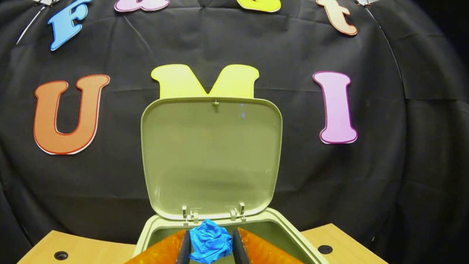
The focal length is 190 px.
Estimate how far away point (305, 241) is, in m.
0.184
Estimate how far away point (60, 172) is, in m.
0.472
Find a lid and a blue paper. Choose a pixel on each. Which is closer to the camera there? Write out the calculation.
Lid: at (211, 137), depth ≈ 24.2 cm
Blue paper: at (211, 239), depth ≈ 12.8 cm
Comparison: 12.8 < 24.2
Closer: blue paper
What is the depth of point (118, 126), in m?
0.518
